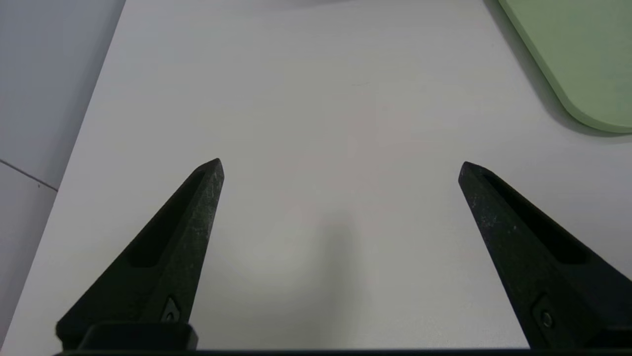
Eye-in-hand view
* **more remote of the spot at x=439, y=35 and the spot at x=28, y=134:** spot at x=439, y=35
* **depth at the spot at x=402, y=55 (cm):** 30.0
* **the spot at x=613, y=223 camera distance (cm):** 20.4
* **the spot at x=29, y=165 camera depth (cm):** 25.8
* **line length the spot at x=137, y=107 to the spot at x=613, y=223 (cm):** 39.3
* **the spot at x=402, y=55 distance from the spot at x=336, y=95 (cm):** 7.7
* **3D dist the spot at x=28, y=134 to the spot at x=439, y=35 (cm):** 37.5
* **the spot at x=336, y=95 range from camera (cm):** 28.5
